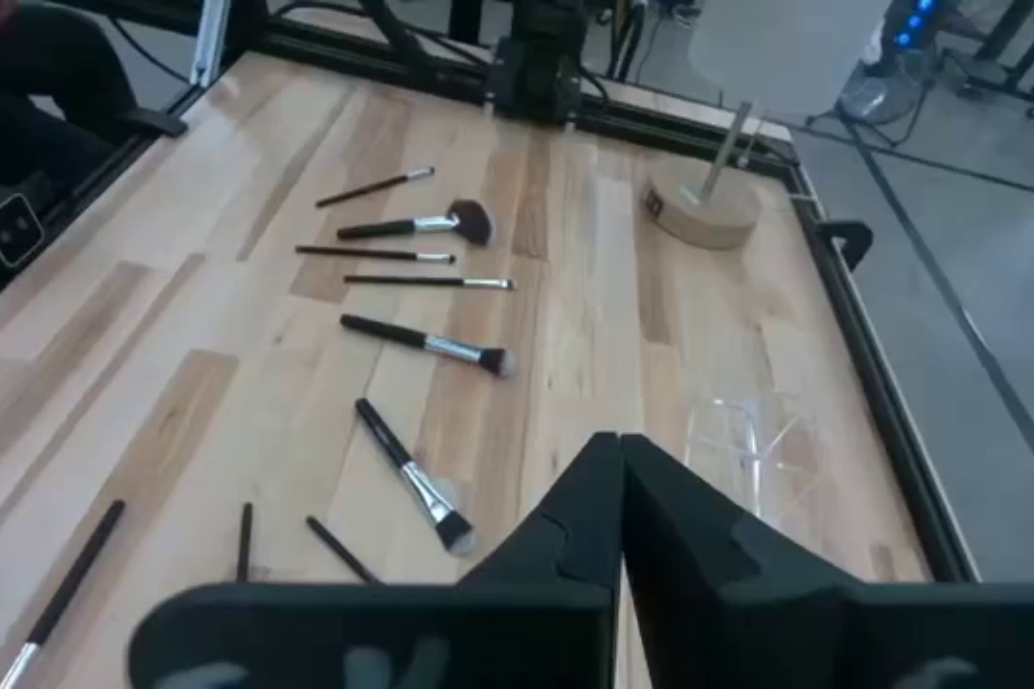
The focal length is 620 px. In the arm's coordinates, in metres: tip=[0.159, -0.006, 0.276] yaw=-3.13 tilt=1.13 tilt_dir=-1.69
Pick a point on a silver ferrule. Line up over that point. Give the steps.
Silver ferrule: at (27, 653)
Going straight down, the gripper lands: below the picture
Error right in the picture ~ -0.206 m
Error up in the picture ~ 0.036 m
Picture right, in the arm's axes = (cos(yaw), sin(yaw)) = (cos(-3.13), sin(-3.13)) = (-1.000, -0.012)
Picture up, in the arm's axes = (-sin(yaw), cos(yaw)) = (0.012, -1.000)
Move = error right * picture right + error up * picture up = -0.206 * (-1.000, -0.012) + 0.036 * (0.012, -1.000) = (0.206, -0.034) m
Goal = tip + move = (0.159, -0.006) + (0.206, -0.034) = (0.365, -0.040) m
Length of the move = sqrt(0.206**2 + (-0.034)**2) = 0.209 m
Lined up before moving (within 0.02 m)? 0.209 >= 0.02, so no
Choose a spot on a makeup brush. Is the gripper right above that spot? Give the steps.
Makeup brush: at (452, 527)
Going straight down, the gripper lands: below the picture
Error right in the picture ~ -0.004 m
Error up in the picture ~ 0.127 m
Picture right, in the arm's axes = (cos(yaw), sin(yaw)) = (cos(-3.13), sin(-3.13)) = (-1.000, -0.012)
Picture up, in the arm's axes = (-sin(yaw), cos(yaw)) = (0.012, -1.000)
Move = error right * picture right + error up * picture up = -0.004 * (-1.000, -0.012) + 0.127 * (0.012, -1.000) = (0.006, -0.127) m
Goal = tip + move = (0.159, -0.006) + (0.006, -0.127) = (0.165, -0.133) m
Length of the move = sqrt(0.006**2 + (-0.127)**2) = 0.127 m
Lined up (within 0.02 m)? 0.127 >= 0.02, so no
